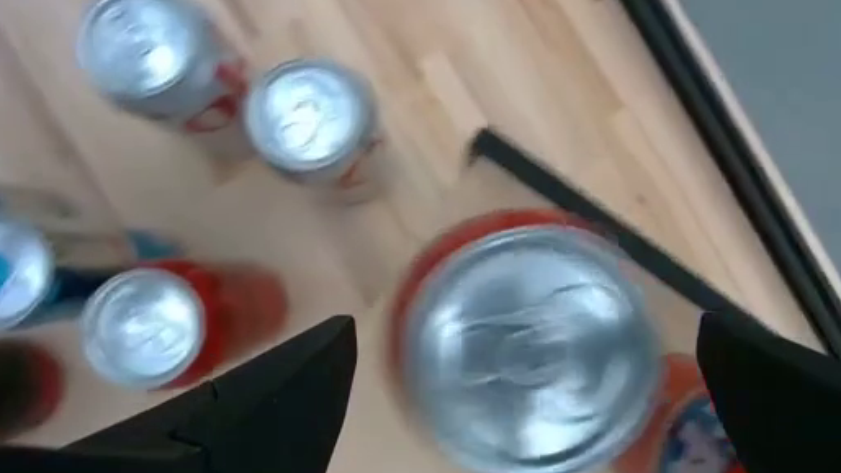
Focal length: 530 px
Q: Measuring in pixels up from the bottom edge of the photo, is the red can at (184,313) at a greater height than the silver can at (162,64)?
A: no
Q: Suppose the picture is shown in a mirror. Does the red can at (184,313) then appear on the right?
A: yes
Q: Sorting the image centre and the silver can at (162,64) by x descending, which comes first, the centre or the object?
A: the centre
